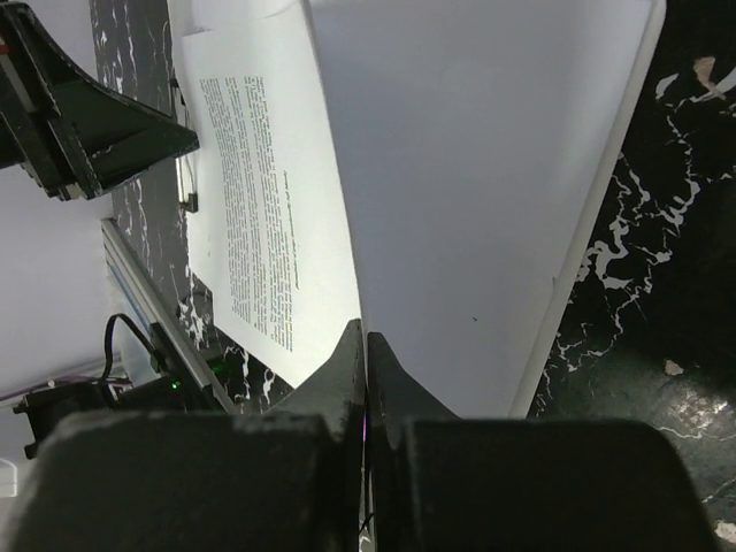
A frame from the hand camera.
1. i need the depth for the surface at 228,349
Around 15.2 inches
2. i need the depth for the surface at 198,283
Around 15.7 inches
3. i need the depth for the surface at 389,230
Around 8.0 inches
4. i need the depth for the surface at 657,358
Around 5.0 inches
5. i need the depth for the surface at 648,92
Around 4.5 inches
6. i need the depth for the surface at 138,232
Around 20.1 inches
